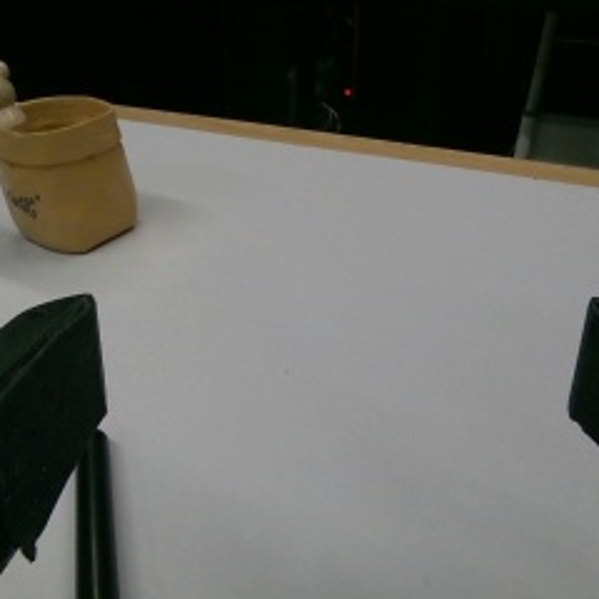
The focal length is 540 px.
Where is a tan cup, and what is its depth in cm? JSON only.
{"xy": [66, 175], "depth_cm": 30.7}
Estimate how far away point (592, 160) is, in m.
1.542
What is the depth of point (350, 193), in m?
0.392
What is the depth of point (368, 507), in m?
0.179
